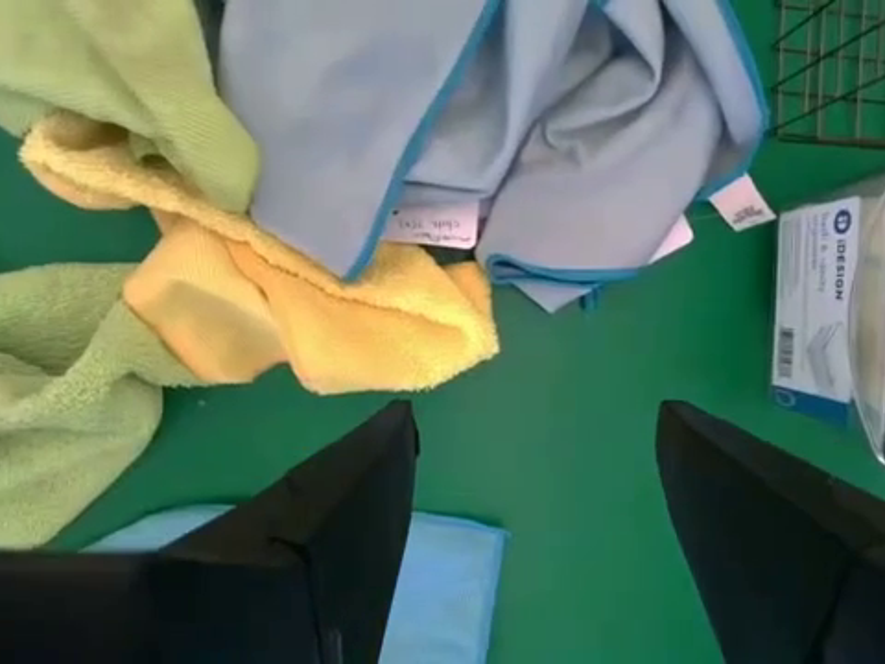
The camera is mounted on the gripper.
- Against the yellow towel at (312, 303), is the blue-grey towel at (506, 128) down or up in the picture?
- Up
- In which horizontal direction in the image should the gripper be moved to line up with the yellow towel at (312, 303)?
- Left
- To bring the yellow towel at (312, 303) to the blue-grey towel at (506, 128), is the motion to the right or to the left in the image?
- Right
